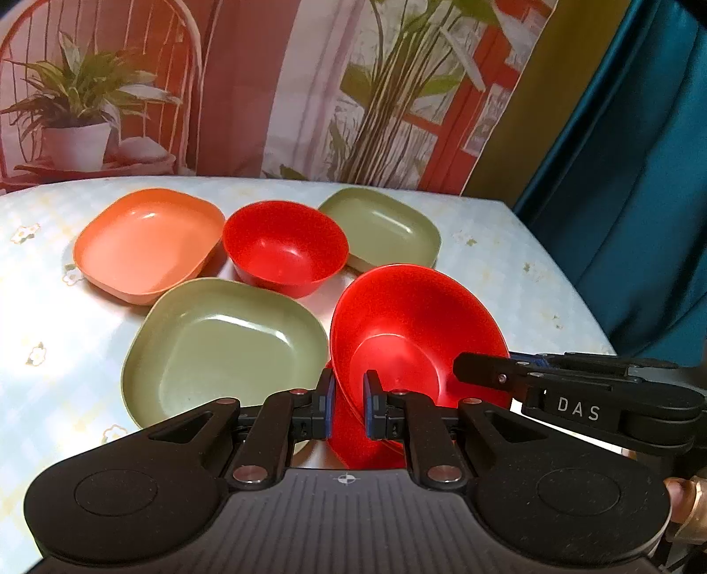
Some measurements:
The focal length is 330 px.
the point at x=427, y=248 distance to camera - 14.9 in
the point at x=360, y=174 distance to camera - 20.6 in
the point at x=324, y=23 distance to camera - 13.0 in
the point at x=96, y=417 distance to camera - 6.8 in
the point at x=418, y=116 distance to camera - 18.1 in
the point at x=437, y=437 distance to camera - 2.7 in
